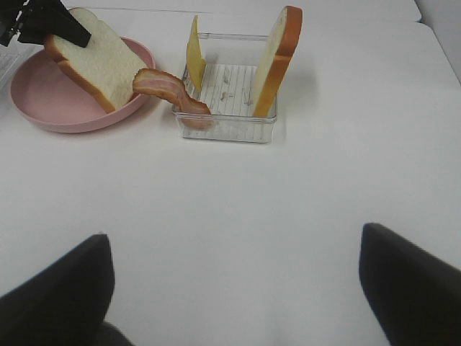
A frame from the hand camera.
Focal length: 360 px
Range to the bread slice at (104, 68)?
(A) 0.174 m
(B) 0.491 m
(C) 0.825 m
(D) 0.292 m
B
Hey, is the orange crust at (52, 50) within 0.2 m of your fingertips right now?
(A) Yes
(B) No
B
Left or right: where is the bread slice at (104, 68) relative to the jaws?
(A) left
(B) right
A
